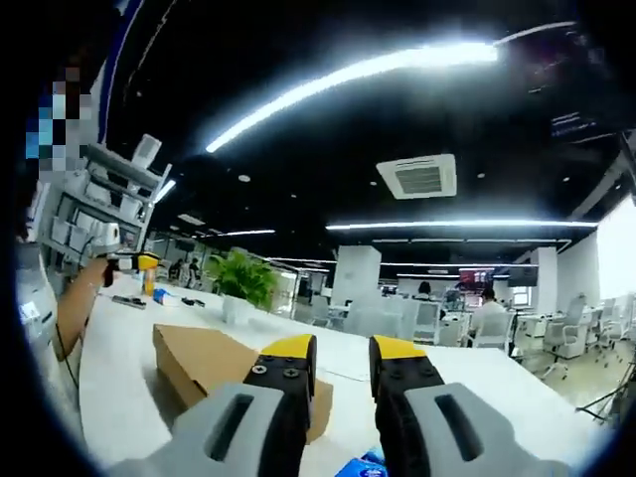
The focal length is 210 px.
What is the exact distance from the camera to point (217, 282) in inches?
32.75

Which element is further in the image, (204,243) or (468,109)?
(204,243)

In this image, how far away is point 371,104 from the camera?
5.769 feet

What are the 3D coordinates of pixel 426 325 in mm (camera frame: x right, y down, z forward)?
(1102, 999, 2205)

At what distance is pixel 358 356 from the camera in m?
0.681

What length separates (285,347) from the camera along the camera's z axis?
0.298 feet

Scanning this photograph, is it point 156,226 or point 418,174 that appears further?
point 156,226

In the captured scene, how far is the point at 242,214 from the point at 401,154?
3887 millimetres

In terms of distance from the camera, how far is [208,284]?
14.959 feet

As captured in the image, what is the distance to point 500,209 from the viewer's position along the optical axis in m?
2.874

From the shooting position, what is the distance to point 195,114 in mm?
1878

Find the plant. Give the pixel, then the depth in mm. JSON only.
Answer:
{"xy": [242, 280], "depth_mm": 828}

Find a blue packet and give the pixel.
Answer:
(364, 465)

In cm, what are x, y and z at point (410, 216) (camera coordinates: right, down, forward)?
(144.0, -49.9, 378.1)

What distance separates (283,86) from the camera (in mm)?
1627

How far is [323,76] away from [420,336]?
291.4cm

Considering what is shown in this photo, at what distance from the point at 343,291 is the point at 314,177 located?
124.62 inches

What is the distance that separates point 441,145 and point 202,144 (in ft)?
10.895

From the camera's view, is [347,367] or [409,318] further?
[409,318]
